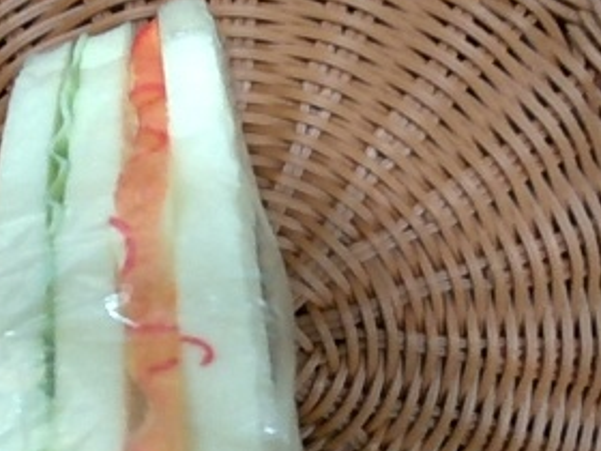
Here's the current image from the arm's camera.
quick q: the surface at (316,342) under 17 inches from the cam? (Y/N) Y
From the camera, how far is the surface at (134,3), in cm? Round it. around 20 centimeters
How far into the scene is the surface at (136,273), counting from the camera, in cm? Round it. around 14 centimeters
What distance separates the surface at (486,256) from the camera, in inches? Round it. around 8 inches
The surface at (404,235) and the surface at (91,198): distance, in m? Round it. around 0.09 meters
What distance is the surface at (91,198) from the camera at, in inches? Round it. around 6 inches
